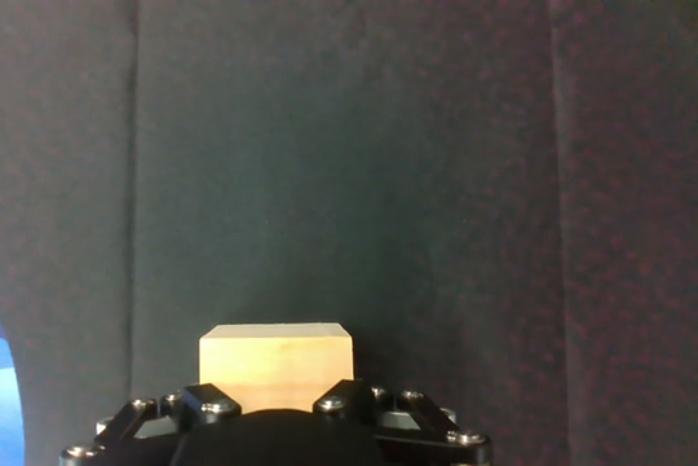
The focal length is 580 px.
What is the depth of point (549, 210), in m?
0.29
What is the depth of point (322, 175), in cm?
29.5
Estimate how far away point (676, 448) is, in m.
0.28
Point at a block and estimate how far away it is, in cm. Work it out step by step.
Location: (274, 364)
Edge pixels: (199, 369), (351, 366)
Span in the image = √((351 − 199)² + (369 − 366)²) = 152 px
Physical span ≈ 4.9 cm
Depth = focal length × physical span / span in the image = 580 × 4.9 / 152 = 18.7 cm
